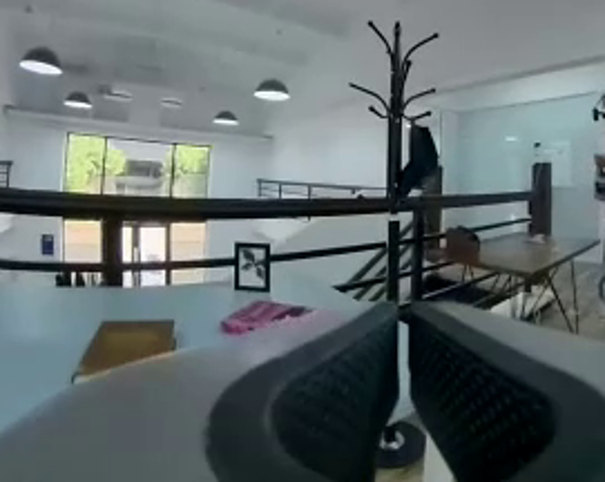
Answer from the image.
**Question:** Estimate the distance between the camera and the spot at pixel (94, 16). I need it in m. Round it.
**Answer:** 4.3 m

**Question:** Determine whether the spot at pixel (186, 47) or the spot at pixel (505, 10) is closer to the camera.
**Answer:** The spot at pixel (505, 10)

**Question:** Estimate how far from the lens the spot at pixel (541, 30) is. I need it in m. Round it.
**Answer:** 2.1 m

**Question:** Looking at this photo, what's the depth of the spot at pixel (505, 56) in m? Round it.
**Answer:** 2.5 m

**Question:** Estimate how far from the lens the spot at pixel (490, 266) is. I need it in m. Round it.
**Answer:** 1.4 m

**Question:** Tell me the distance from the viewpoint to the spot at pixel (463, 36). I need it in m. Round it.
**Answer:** 2.9 m

